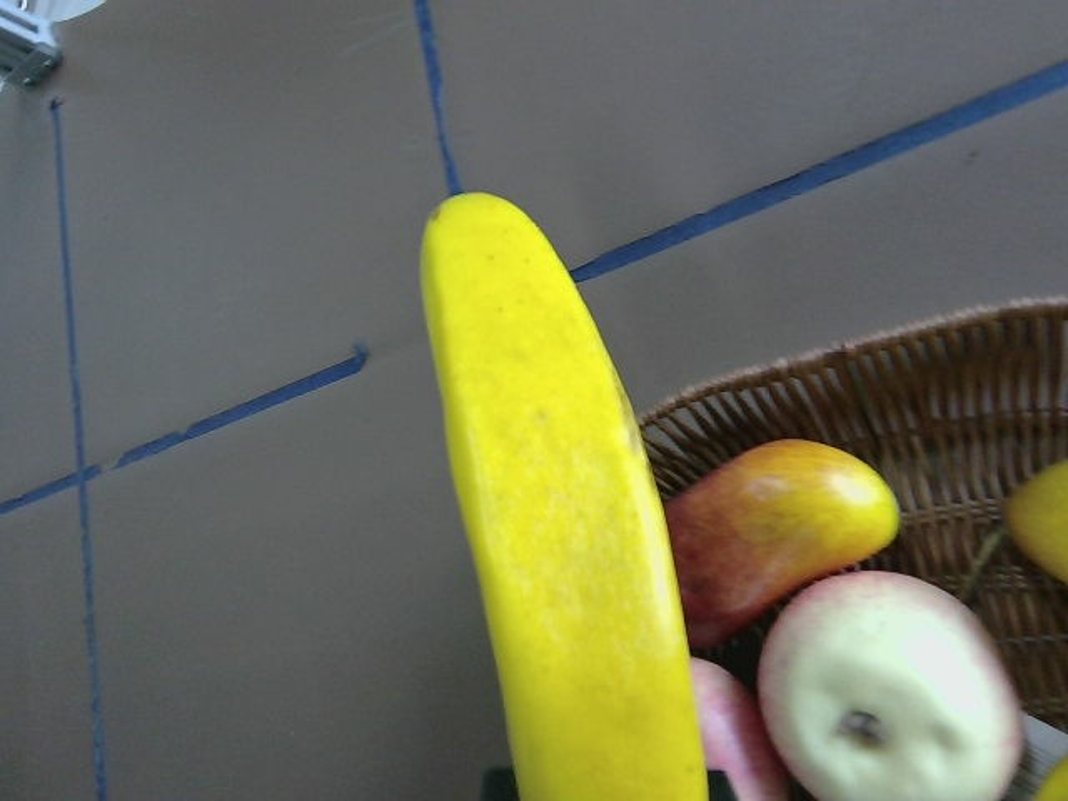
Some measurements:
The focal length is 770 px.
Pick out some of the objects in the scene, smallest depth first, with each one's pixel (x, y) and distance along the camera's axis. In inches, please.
1. pale pink apple: [873, 685], 9.4 in
2. pink fruit: [736, 743], 10.4 in
3. yellow fruit: [780, 516], 10.9 in
4. brown wicker basket: [955, 413], 11.4 in
5. gray metal bracket: [29, 49], 26.7 in

